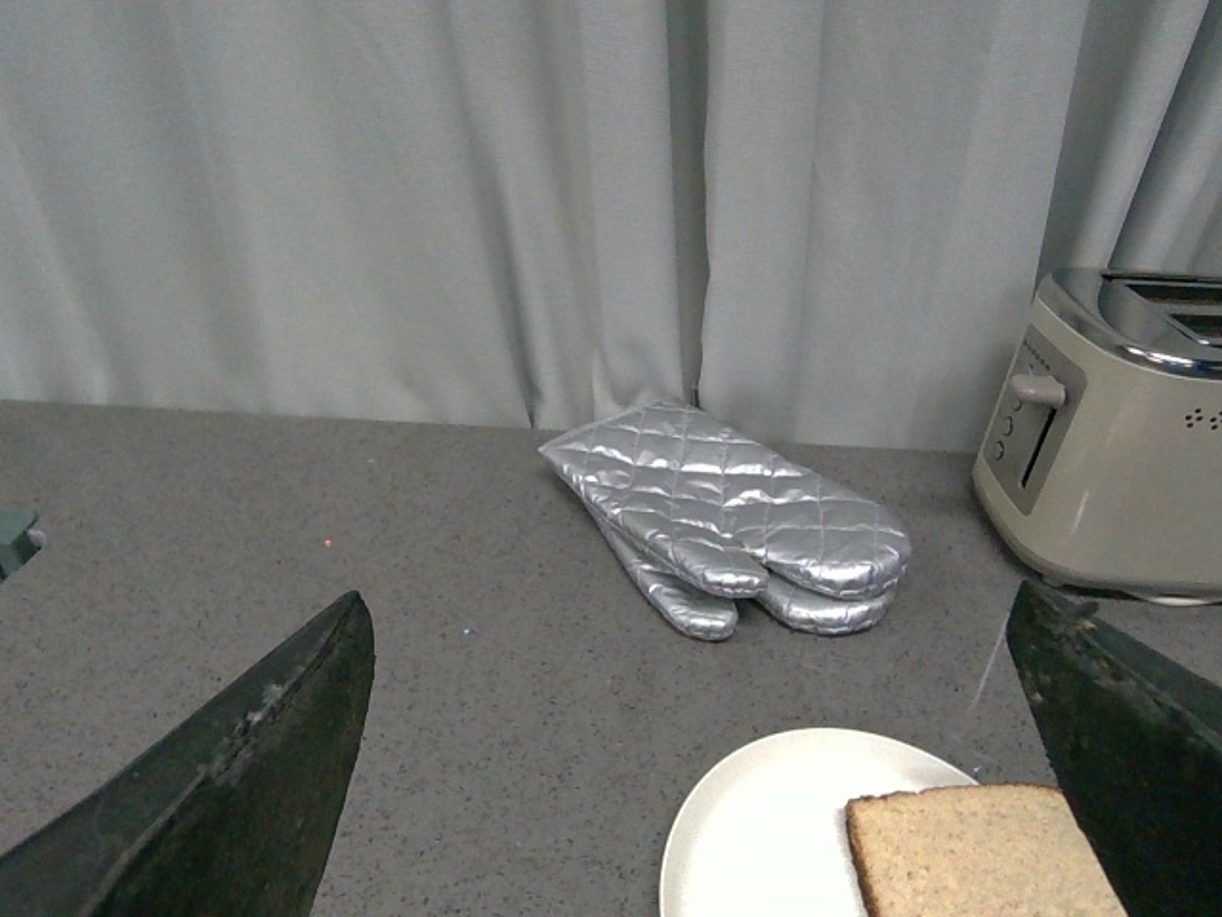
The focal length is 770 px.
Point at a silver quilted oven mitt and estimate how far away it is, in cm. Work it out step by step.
Pixel: (701, 497)
Opposite edges: (571, 432), (882, 595)
Size in the image = √((882 − 571)² + (595 − 432)²) = 351 px
Real size ≈ 26.7 cm
Distance = focal length × real size ÷ size in the image = 770 × 26.7 ÷ 351 = 58.6 cm
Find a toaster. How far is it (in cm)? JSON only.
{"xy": [1096, 472], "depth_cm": 48.1}
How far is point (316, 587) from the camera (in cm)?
51.4
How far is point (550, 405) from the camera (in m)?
0.689
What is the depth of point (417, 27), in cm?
52.4
